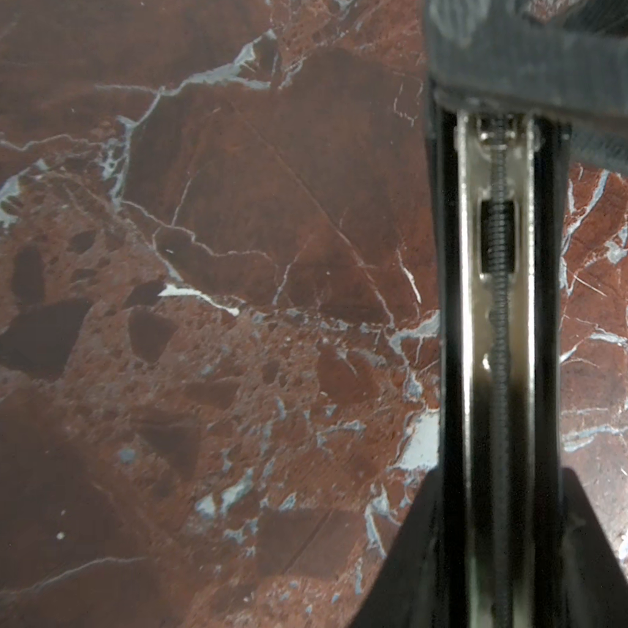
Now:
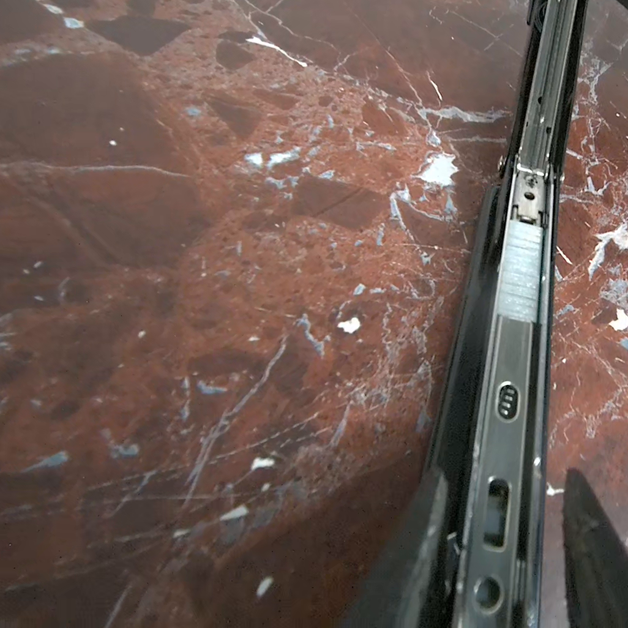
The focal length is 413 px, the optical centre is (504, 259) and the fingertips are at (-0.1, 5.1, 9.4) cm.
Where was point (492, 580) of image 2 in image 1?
out of view
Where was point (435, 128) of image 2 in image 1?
[414, 366]
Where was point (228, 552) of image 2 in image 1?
out of view
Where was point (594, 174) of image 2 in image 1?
out of view
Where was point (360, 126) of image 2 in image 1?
[318, 401]
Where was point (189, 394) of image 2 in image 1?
out of view
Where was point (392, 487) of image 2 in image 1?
out of view
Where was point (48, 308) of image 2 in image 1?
out of view
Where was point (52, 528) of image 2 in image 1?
out of view
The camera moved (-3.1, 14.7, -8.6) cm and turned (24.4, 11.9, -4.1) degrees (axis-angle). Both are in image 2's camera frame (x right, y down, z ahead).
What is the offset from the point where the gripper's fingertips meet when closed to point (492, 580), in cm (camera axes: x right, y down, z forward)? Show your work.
In image 1: out of view, so can't triangulate
Estimated depth: about 7.9 cm
Right of the camera: about -0.2 cm
Down from the camera: about 5.8 cm
From the fingertips = (right, down, depth) - fingertips = (-0.2, 5.8, 7.9) - (-0.1, 5.1, 9.4) = (-0.1, 0.7, -1.5) cm
Between the fingers? yes
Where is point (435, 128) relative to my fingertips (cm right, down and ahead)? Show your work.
In image 1: (414, 366)
Lens distortion: small
Without the rotation = (414, 366) rotated by (-24.4, -11.9, 4.1) degrees = (262, 601)
Shift in y = 601 - 128 = 473 px
Pixels from centre = 601 - 259 = 342 px
Depth = (focal length * move down - pixels from centre * move ahead) / shift = (413 * 14.7 - 342 * (-8.6)) / 473 = (6071.1 - (-2941.2)) / 473 = 9012.3 / 473 = 19.1 cm
Right of the camera: about -3.2 cm
Down from the camera: about -5.6 cm
From the fingertips = (right, down, depth) - fingertips = (-3.2, -5.6, 19.1) - (-0.1, 5.1, 9.4) = (-3.1, -10.7, 9.7) cm
Between the fingers? no
